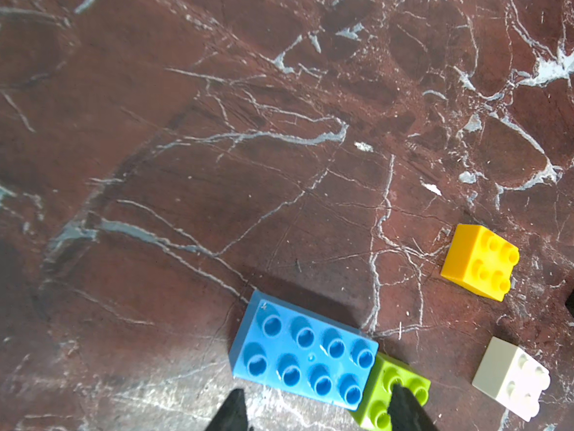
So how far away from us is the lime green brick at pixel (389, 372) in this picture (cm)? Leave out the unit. 16
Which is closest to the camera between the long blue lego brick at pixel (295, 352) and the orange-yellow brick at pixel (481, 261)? long blue lego brick
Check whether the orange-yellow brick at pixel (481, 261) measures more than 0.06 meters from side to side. No
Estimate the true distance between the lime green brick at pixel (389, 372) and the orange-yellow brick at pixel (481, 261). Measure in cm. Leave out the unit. 8
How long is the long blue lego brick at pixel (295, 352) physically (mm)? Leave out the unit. 66
